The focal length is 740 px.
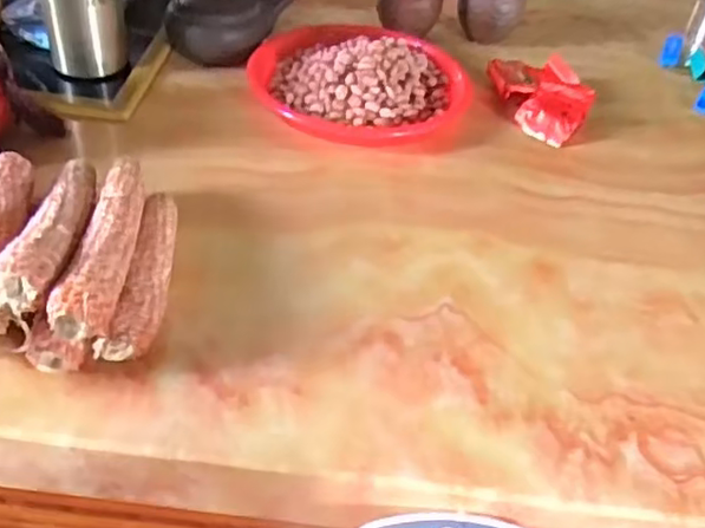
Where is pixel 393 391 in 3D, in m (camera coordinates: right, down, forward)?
(0.025, 0.076, 0.440)

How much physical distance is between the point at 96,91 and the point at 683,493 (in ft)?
1.93

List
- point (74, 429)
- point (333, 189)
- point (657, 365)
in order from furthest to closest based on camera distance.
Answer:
1. point (333, 189)
2. point (657, 365)
3. point (74, 429)

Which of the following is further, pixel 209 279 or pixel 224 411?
pixel 209 279

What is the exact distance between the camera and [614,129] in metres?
0.68

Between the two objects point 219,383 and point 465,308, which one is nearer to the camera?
point 219,383

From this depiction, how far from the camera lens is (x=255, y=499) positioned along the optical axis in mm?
417

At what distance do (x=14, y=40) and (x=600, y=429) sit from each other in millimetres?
637

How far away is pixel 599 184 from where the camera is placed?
2.022 ft

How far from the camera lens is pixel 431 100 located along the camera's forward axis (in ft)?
2.20

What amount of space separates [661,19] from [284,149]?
1.962 feet

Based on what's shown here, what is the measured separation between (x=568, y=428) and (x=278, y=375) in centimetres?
17.3

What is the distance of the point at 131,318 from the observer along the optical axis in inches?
16.68

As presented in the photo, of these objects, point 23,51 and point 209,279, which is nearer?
point 209,279

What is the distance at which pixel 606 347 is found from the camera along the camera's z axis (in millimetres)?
475

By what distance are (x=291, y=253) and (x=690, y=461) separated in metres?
0.28

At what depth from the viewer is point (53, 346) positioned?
415 mm

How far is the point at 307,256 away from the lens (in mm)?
520

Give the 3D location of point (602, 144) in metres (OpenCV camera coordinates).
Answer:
(0.222, -0.106, 0.658)

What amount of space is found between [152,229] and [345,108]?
23.1 cm

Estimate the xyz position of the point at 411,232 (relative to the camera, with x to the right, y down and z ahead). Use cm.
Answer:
(4.4, -2.4, 55.2)

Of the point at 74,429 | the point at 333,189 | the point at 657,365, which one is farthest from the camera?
the point at 333,189

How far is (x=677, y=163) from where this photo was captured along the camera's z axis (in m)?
0.64
